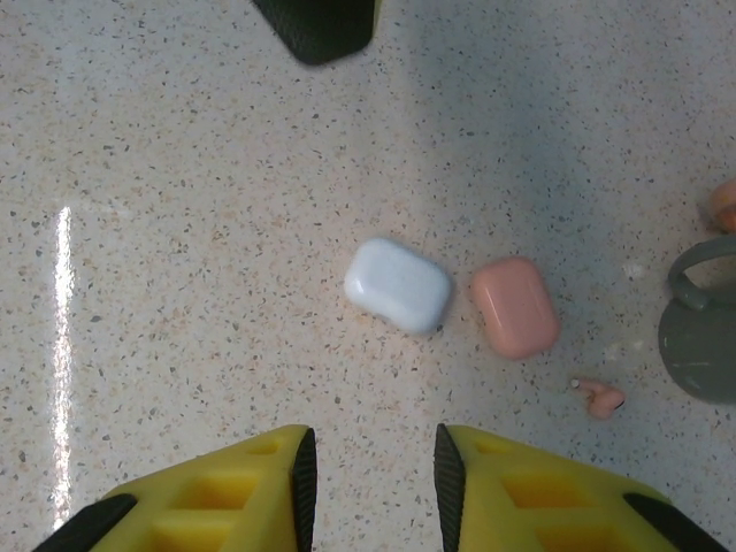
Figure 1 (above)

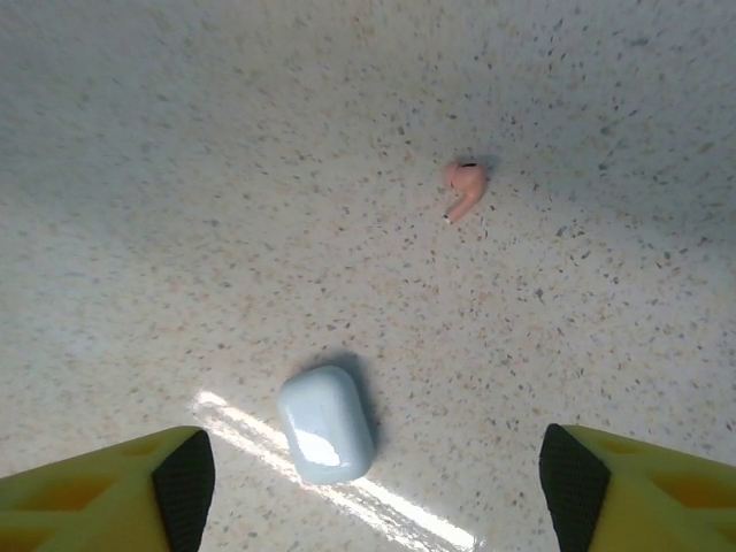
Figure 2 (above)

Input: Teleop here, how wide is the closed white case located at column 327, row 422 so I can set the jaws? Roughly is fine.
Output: Around 43 mm
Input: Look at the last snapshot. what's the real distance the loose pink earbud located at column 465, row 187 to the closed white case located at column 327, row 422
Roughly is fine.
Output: Around 136 mm
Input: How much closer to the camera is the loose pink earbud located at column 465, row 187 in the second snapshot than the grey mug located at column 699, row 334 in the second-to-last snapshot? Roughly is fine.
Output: 46 mm
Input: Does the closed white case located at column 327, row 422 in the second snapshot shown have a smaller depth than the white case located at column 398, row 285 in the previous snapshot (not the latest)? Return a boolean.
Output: True
